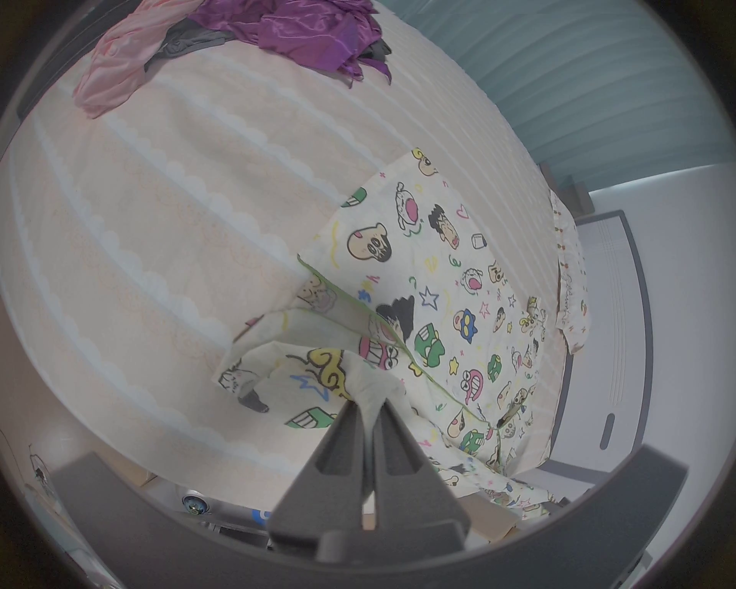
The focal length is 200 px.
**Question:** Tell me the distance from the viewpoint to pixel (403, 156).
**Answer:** 21.9cm

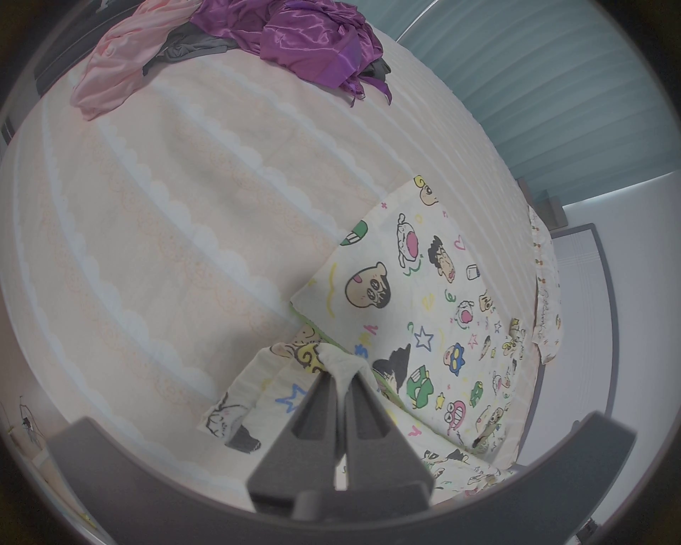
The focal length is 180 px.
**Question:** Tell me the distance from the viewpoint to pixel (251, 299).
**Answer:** 11.9cm

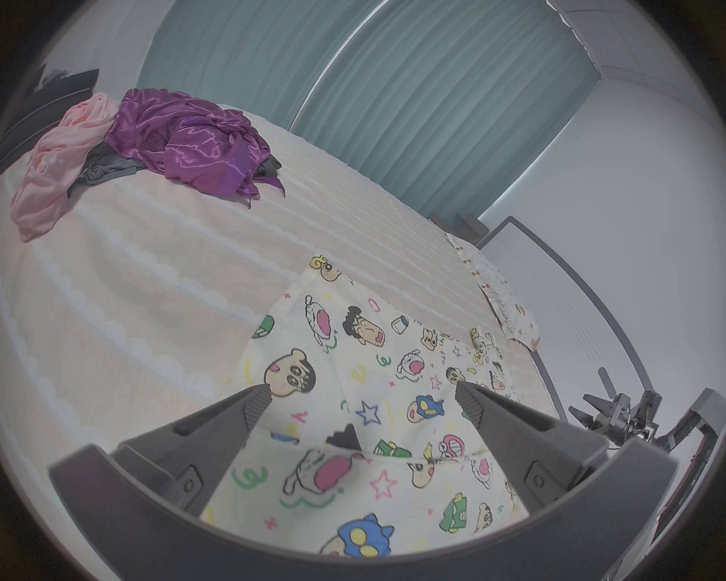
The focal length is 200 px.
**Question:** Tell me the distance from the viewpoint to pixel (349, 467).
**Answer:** 11.2cm

